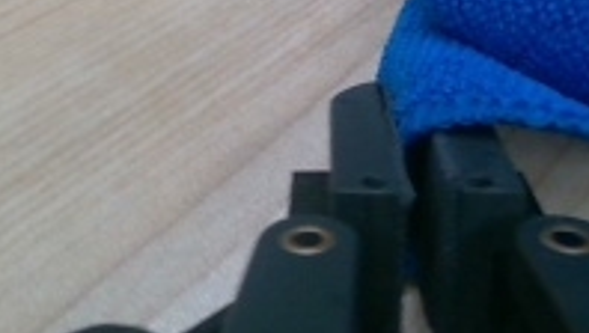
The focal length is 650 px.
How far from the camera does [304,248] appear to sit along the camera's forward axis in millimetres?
73

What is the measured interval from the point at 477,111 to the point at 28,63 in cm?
9.0

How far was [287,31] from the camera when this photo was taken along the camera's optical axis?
0.130 metres

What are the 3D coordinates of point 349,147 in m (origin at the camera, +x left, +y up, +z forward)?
(-0.007, 0.003, 0.085)

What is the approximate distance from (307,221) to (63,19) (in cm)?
8.6

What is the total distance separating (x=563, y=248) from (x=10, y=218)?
91mm

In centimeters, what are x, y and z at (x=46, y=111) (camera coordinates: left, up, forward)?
(4.7, 1.1, 12.5)

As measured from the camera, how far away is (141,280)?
110mm

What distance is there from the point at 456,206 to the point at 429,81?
2.5cm

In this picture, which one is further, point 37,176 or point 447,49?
point 37,176

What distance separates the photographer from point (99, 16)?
0.440ft

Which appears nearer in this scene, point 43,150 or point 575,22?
point 575,22

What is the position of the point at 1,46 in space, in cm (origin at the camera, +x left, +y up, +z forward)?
(5.9, 2.5, 13.2)

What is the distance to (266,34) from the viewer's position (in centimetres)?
13.0

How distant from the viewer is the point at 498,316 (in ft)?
0.250

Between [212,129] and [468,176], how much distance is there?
5.8 cm

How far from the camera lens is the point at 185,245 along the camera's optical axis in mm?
112

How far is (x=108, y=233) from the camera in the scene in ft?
0.374

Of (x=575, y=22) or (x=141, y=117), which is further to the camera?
(x=141, y=117)

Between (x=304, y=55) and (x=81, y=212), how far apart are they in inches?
1.98

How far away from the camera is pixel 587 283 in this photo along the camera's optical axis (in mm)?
62
